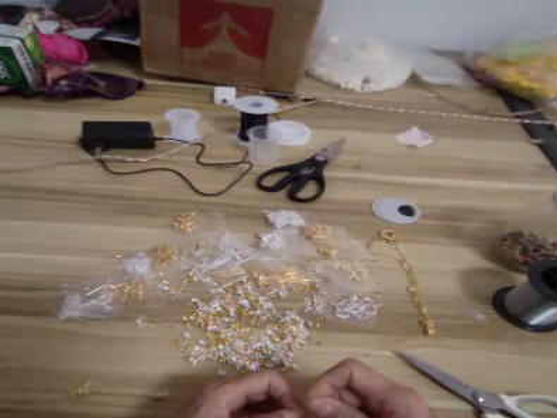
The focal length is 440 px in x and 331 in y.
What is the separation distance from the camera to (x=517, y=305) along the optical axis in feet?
1.388

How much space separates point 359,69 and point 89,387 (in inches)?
30.96

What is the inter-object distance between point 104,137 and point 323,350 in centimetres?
43.7

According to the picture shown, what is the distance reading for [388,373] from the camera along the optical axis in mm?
354

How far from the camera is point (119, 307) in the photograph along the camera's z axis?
0.384m

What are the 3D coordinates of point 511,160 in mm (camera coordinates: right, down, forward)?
(333, -88, 671)

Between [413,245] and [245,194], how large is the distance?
8.29 inches

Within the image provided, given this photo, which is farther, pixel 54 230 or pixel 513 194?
pixel 513 194

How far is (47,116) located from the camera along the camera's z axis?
0.657 metres

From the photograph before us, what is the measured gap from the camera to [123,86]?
724mm

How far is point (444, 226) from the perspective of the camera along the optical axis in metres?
0.529

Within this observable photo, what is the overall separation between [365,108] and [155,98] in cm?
33.6

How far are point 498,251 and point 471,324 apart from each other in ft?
0.423

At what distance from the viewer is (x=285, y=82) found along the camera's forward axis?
2.505ft

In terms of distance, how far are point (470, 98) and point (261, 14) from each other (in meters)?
0.408

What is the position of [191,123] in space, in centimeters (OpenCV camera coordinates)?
(-12.2, -15.3, 62.7)

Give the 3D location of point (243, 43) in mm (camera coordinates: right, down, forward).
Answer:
(-56, -325, 714)

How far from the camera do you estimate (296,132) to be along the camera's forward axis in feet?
2.185

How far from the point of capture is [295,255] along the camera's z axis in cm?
45.6
